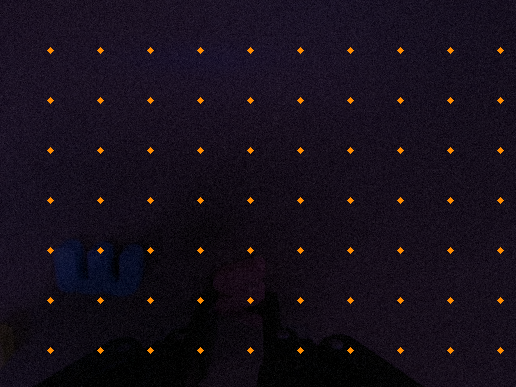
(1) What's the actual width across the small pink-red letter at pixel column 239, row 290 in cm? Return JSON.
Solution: {"estimate_cm": 2.3}
